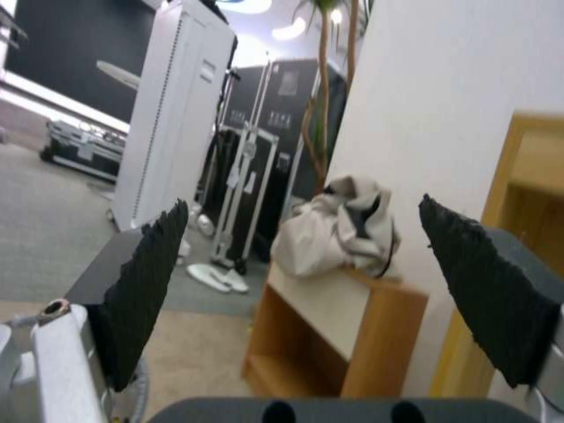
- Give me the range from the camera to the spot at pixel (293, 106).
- 2.40 m
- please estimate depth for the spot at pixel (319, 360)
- 1.15 m
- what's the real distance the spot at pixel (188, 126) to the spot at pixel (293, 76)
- 1.25 m
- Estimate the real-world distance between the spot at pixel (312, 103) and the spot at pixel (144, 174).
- 1.23 m
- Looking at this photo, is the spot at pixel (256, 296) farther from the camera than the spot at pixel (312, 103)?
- no
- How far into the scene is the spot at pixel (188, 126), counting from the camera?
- 1.50 m
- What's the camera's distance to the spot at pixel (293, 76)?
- 2.46 m
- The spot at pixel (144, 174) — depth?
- 1.41 m
